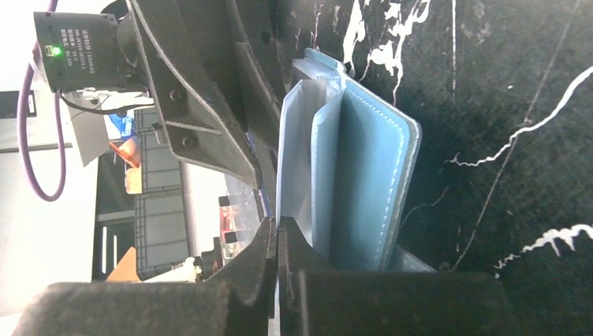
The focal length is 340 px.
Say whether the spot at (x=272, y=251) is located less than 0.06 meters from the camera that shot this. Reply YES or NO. NO.
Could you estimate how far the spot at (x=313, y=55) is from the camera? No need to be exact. 0.21 meters.
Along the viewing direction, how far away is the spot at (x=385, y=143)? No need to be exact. 0.10 meters.
